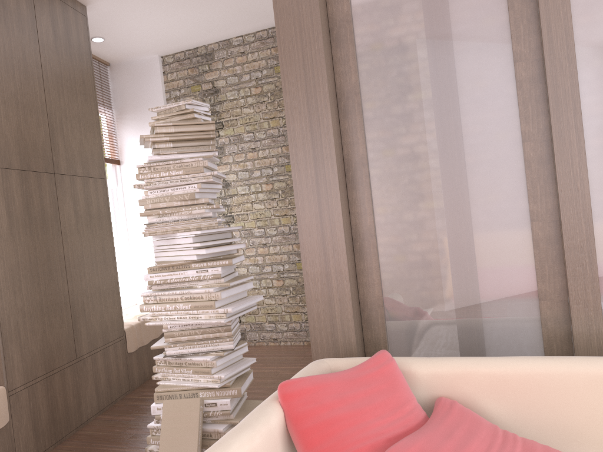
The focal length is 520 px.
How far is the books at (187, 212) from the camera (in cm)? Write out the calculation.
Edges: (140, 216), (224, 208)
Real size ≈ 52.1 cm
Size in the image = √((224 - 140)² + (216 - 208)²) = 84 px
Depth = focal length × real size / size in the image = 520 × 52.1 / 84 = 322.5 cm
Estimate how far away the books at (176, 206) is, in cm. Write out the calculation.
Edges: (144, 209), (219, 203)
Real size ≈ 46.1 cm
Size in the image = √((219 - 144)² + (209 - 203)²) = 75 px
Depth = focal length × real size / size in the image = 520 × 46.1 / 75 = 319.6 cm
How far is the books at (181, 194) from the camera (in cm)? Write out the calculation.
Edges: (144, 195), (219, 193)
Real size ≈ 46.1 cm
Size in the image = √((219 - 144)² + (195 - 193)²) = 75 px
Depth = focal length × real size / size in the image = 520 × 46.1 / 75 = 319.6 cm
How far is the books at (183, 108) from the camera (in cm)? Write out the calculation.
Edges: (156, 112), (209, 107)
Real size ≈ 32.8 cm
Size in the image = √((209 - 156)² + (112 - 107)²) = 53 px
Depth = focal length × real size / size in the image = 520 × 32.8 / 53 = 321.8 cm
